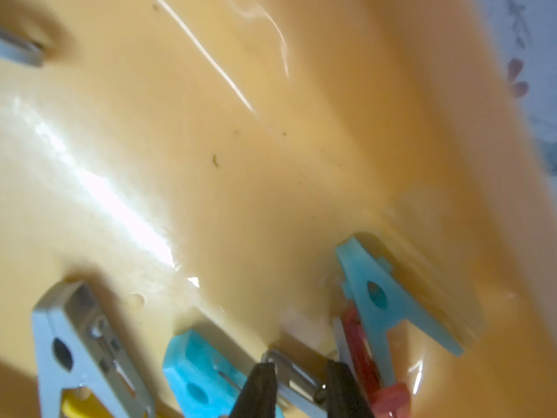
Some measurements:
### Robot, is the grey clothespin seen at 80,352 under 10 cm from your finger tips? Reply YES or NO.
YES

